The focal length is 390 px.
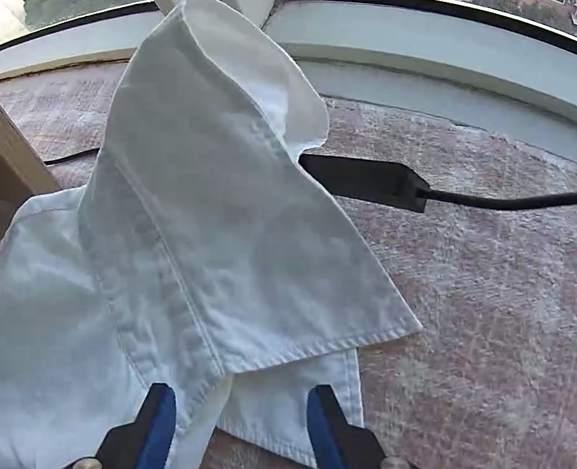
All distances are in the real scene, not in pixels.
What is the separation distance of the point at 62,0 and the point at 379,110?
0.991ft

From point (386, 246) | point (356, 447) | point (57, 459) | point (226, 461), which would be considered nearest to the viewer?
point (356, 447)

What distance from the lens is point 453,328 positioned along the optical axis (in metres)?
0.139

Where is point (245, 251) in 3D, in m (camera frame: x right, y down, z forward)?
(-0.014, 0.006, 0.127)

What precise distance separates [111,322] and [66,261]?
33 mm

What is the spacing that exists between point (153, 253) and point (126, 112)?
50 mm

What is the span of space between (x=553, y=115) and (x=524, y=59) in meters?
0.032

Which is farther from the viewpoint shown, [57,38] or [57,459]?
[57,38]

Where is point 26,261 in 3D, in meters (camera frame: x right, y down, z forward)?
(-0.109, 0.008, 0.136)

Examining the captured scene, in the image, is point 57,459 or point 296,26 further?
point 296,26

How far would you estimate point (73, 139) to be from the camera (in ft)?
0.779

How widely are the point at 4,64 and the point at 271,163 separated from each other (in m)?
0.396

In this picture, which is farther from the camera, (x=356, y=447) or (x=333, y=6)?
(x=333, y=6)

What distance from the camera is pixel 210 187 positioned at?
0.122 meters

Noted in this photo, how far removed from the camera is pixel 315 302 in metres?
0.127

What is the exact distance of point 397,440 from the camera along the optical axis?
0.413 feet

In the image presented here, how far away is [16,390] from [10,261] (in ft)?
0.191

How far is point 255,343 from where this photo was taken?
0.409 feet

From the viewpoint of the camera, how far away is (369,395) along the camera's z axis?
0.135 metres

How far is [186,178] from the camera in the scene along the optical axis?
0.400ft

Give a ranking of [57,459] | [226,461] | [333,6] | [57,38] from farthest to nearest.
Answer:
[57,38], [333,6], [226,461], [57,459]

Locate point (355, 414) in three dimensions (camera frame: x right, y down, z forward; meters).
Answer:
(0.026, 0.064, 0.130)

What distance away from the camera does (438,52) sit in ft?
0.570
